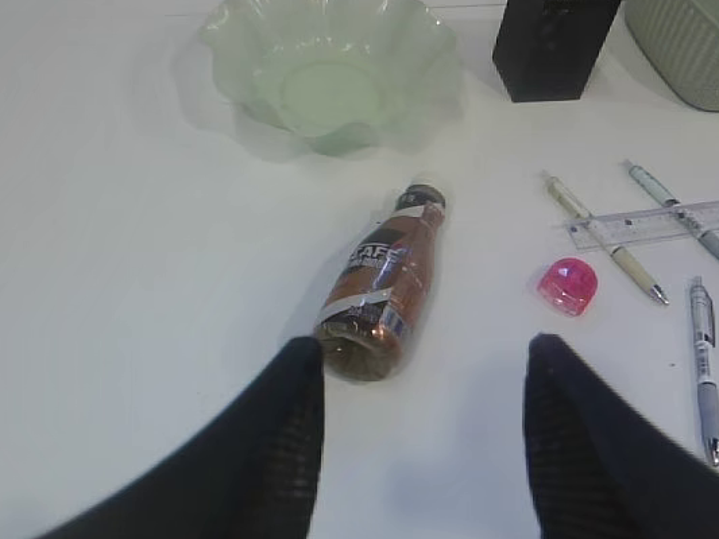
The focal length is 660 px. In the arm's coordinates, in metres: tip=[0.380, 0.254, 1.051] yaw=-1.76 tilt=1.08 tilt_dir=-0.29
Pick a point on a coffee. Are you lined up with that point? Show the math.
Coffee: at (381, 286)
Where the gripper would land, going straight down: below the image
Error right in the image ≈ 0.018 m
Error up in the image ≈ 0.170 m
Image right, in the arm's axes = (cos(yaw), sin(yaw)) = (cos(-1.76), sin(-1.76)) = (-0.188, -0.982)
Image up, in the arm's axes = (-sin(yaw), cos(yaw)) = (0.982, -0.188)
Move = error right · image right + error up · image up = 0.018 · (-0.188, -0.982) + 0.170 · (0.982, -0.188) = (0.164, -0.050) m
Goal = tip + move = (0.380, 0.254) + (0.164, -0.050) = (0.544, 0.204) m
Length of the move = √(0.164² + (-0.050)²) = 0.171 m
Lined up (within 0.02 m)? 0.171 ≥ 0.02, so no
